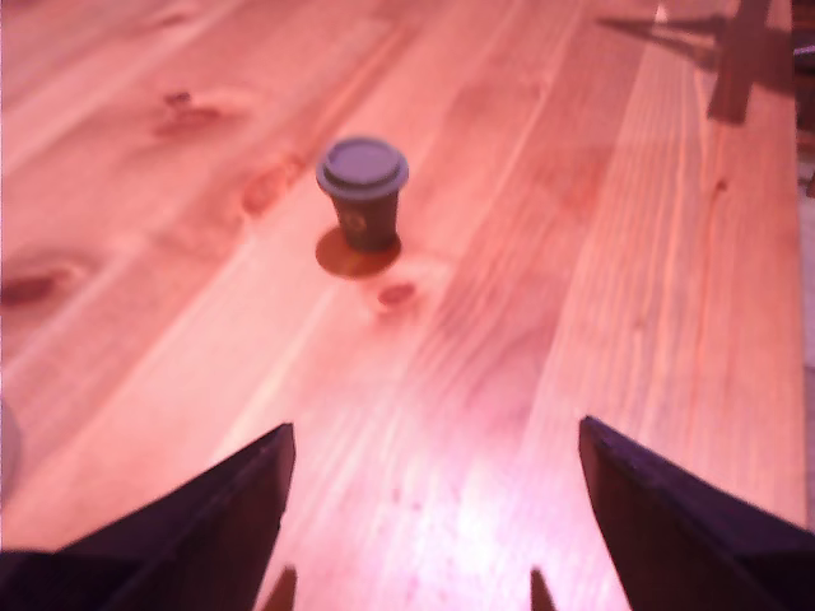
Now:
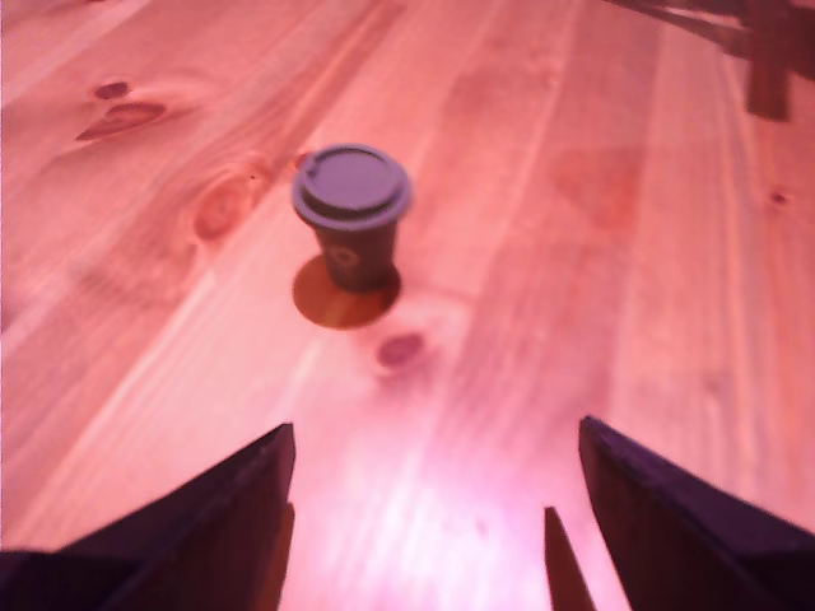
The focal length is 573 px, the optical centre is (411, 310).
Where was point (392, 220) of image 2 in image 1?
[392, 193]
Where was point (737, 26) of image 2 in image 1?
[712, 45]
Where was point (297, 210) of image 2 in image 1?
[318, 182]
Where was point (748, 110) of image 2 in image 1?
[708, 115]
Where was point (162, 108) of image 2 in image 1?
[218, 113]
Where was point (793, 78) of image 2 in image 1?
[755, 88]
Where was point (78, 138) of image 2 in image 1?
[151, 135]
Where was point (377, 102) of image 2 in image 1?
[392, 108]
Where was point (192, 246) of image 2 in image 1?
[240, 217]
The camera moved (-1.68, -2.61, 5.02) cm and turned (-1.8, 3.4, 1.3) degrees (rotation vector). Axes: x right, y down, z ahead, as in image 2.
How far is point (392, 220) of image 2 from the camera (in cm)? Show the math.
Match in image 1: (392, 193)
Lens distortion: small
With the camera's turn undone = (392, 193) rotated by (1.8, -3.4, -1.3) degrees = (355, 174)
Disparity in y = 174 − 220 = -46 px
Pixels from centre = 174 − 310 = -136 px
Depth = (focal length × move down − pixels from centre × move ahead) / disparity = (573 × (-2.61) − (-136) × 5.02) / (-46) = (-1495.53 − (-682.72)) / (-46) = -812.81 / (-46) = 17.7 cm
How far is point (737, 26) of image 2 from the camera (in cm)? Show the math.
Match in image 1: (712, 45)
Lens distortion: small
With the camera's turn undone = (712, 45) rotated by (1.8, -3.4, -1.3) degrees = (668, 24)
Disparity in x = 668 − 737 = -69 px
Pixels from centre = 668 − 411 = 257 px
Depth = (focal length × move right − pixels from centre × move ahead) / disparity = (573 × (-1.68) − 257 × 5.02) / (-69) = (-962.64 − 1290.14) / (-69) = -2252.78 / (-69) = 32.6 cm
